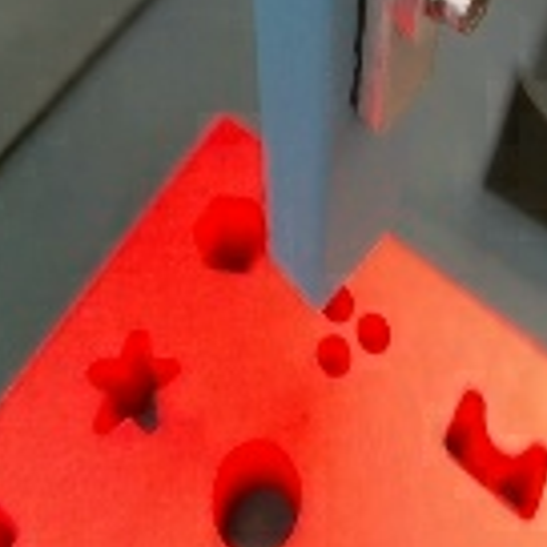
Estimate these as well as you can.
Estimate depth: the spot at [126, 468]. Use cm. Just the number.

26.7

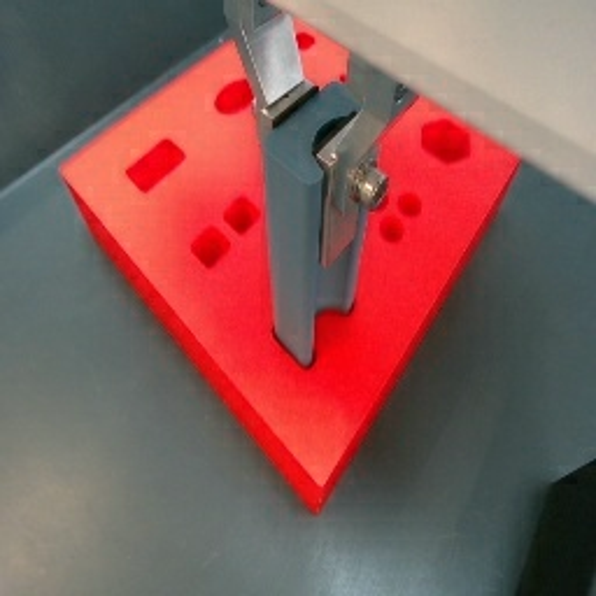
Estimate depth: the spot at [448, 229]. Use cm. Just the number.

21.2

